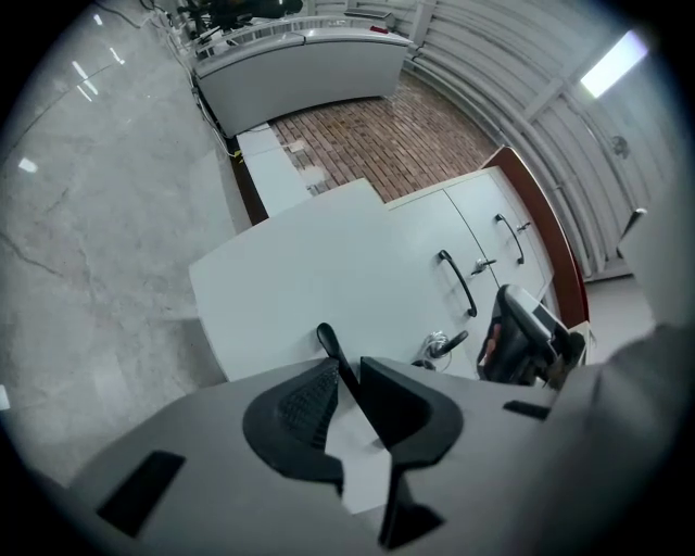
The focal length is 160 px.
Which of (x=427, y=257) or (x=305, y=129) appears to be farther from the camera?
(x=305, y=129)

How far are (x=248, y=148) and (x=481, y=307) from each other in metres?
1.388

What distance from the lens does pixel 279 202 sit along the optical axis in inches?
30.81

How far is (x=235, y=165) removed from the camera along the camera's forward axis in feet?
2.541

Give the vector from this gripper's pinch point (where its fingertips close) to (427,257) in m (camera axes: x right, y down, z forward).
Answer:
(0.113, -0.083, 0.119)

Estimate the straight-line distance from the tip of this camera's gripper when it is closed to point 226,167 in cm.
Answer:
106.8

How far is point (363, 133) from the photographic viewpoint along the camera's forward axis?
0.950 meters

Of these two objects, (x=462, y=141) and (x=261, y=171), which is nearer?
(x=261, y=171)

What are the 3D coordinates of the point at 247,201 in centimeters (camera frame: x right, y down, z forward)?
(-52.6, -40.4, 74.6)

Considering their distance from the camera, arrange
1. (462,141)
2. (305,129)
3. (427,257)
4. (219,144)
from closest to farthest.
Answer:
(427,257), (219,144), (305,129), (462,141)

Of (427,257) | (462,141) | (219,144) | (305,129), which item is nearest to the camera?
(427,257)

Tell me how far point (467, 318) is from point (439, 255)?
0.361 ft

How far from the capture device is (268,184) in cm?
79.1

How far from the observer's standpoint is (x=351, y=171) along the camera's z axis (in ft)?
2.915

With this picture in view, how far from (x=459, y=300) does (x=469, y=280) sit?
39mm

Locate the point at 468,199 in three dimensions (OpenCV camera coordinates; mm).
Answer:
(237, -152, 256)

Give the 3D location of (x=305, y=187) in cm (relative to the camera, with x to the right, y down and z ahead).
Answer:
(-23.1, -51.4, 84.9)

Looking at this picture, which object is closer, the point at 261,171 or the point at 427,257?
the point at 427,257

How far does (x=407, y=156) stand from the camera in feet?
3.094

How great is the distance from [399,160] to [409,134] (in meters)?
0.369

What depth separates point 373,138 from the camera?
94.7 cm

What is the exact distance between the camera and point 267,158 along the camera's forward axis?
833 millimetres

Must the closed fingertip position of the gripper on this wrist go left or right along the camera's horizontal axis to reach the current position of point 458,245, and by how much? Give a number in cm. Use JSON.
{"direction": "right", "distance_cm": 17.7}

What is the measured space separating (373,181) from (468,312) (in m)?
0.915

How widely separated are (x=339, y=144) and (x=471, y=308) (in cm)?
119.4

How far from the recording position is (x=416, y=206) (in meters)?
0.242
